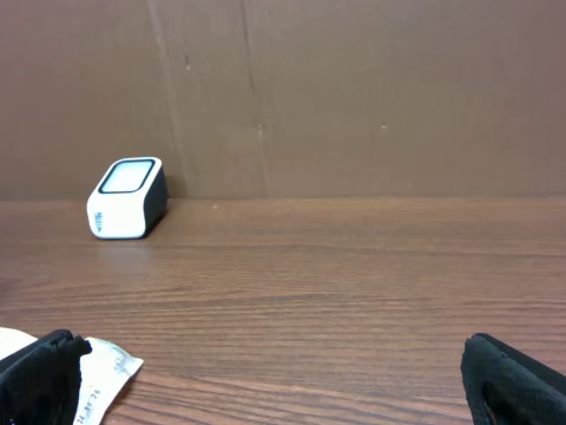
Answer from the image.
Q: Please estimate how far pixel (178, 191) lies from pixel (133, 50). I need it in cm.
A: About 24.5 centimetres apart.
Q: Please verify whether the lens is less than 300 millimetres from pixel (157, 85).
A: no
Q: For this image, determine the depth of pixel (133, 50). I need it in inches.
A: That's 23.6 inches.
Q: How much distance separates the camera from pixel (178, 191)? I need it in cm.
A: The camera is 70.0 centimetres from pixel (178, 191).
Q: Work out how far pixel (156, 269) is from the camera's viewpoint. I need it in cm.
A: Looks like 48.1 centimetres.
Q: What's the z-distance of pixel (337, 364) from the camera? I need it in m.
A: Somewhere near 0.320 metres.
